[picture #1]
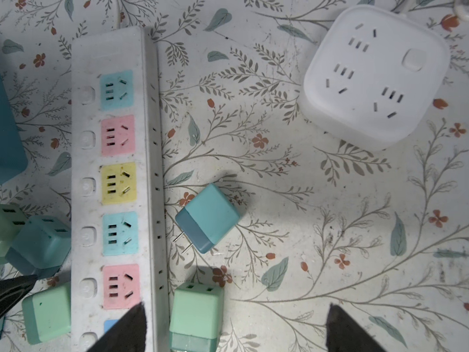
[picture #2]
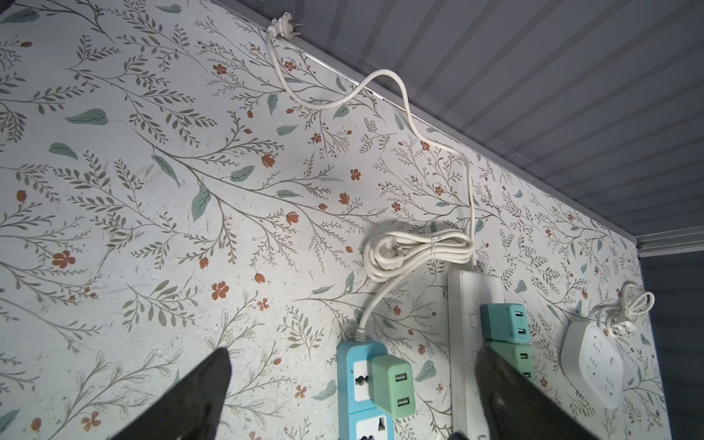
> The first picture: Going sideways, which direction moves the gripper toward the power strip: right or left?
Left.
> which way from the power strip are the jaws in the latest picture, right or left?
Left.
